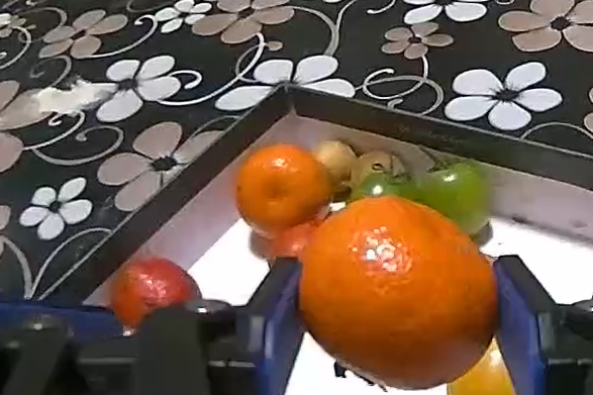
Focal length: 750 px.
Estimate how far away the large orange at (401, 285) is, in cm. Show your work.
True span ≈ 3.1 cm
Edge pixels: (358, 372), (438, 213)
Span in pixels = √((438 - 358)² + (372 - 213)²) = 178 px
Distance = focal length × true span / span in pixels = 750 × 3.1 / 178 = 13.1 cm
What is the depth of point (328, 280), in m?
0.124
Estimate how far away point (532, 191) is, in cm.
28.5
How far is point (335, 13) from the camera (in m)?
0.477
